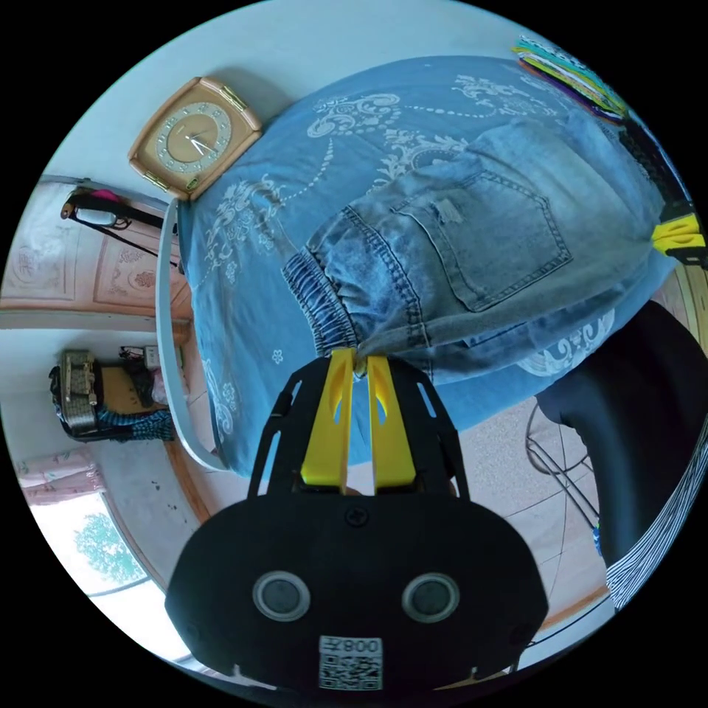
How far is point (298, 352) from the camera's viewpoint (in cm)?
38.1

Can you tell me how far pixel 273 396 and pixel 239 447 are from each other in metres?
0.19

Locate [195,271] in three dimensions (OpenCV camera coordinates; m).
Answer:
(-0.537, -0.295, 0.526)

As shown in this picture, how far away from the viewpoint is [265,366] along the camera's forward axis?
0.41 meters

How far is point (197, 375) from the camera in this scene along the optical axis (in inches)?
69.66

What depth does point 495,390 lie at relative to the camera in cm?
26.8

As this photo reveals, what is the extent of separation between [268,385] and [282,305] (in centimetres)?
16.6

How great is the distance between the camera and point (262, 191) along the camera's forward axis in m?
0.43

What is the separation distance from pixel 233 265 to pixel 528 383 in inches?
26.98

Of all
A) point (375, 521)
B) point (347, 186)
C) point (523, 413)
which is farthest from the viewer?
point (523, 413)

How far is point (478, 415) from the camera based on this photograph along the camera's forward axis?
0.28 m

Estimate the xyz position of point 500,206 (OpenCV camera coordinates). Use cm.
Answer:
(24.2, -26.3, 24.2)

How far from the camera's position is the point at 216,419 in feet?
1.53

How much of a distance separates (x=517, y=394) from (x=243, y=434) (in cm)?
56.0

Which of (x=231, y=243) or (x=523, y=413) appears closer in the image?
(x=231, y=243)

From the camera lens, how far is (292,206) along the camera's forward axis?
1.300ft

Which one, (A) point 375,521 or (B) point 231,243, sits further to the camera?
(B) point 231,243

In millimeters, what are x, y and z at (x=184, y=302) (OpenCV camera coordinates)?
(-1600, -534, 1468)

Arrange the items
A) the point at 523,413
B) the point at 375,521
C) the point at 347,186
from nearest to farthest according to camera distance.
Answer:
the point at 375,521
the point at 347,186
the point at 523,413

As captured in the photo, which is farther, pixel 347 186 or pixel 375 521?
pixel 347 186

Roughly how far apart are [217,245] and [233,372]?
1.324ft

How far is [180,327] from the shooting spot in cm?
173.8

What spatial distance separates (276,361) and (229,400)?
0.614 feet
